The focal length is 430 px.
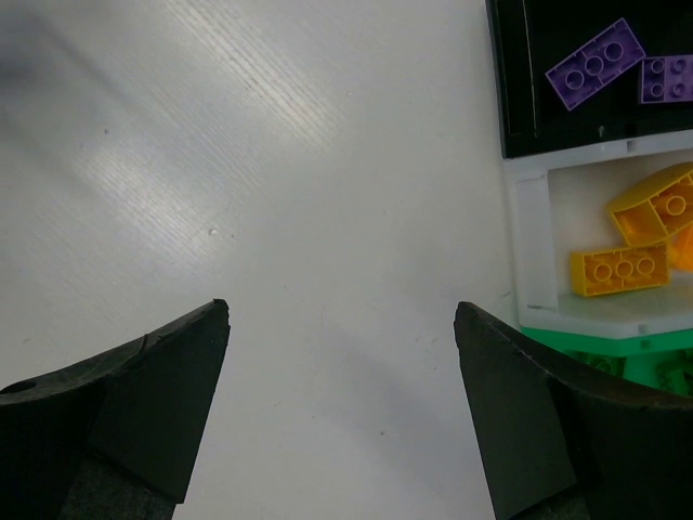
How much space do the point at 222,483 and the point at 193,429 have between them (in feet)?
0.93

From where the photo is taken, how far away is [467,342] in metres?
0.13

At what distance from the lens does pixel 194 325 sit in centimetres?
11.9

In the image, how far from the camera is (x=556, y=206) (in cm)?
32.5

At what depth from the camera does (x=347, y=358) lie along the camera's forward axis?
34.1 centimetres

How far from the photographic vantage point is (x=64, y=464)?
6.7cm

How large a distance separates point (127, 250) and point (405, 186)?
0.725 ft

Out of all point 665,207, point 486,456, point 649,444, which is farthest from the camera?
point 665,207

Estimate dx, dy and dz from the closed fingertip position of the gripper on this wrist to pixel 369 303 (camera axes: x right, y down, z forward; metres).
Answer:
(0.017, 0.018, 0.186)

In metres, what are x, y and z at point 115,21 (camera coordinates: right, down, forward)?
(-0.175, -0.173, 0.307)

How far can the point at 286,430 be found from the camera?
0.35m

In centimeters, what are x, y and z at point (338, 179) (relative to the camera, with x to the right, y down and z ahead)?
(-1.3, -5.9, 32.3)

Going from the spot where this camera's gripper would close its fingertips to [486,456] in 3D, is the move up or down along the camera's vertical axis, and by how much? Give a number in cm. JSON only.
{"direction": "down", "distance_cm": 3.5}

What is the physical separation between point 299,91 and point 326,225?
10.1cm

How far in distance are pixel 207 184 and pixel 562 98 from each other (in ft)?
0.86

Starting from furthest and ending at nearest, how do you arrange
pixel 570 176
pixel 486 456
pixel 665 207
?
pixel 570 176 → pixel 665 207 → pixel 486 456

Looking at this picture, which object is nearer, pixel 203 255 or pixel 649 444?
pixel 649 444

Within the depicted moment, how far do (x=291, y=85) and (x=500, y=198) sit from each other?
7.05 inches

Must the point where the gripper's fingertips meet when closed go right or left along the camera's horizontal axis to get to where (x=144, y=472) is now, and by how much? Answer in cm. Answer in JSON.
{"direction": "left", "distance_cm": 4.1}

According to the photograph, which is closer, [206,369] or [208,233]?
[206,369]

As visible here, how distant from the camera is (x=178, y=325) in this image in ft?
0.39

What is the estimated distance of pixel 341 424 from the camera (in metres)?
0.35

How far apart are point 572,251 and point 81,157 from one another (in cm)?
38.2

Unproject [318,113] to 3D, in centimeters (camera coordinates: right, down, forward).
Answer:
(-2.7, -10.8, 31.7)

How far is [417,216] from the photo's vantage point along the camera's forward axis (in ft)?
1.07

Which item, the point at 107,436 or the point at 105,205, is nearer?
the point at 107,436

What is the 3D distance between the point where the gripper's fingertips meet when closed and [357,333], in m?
0.19
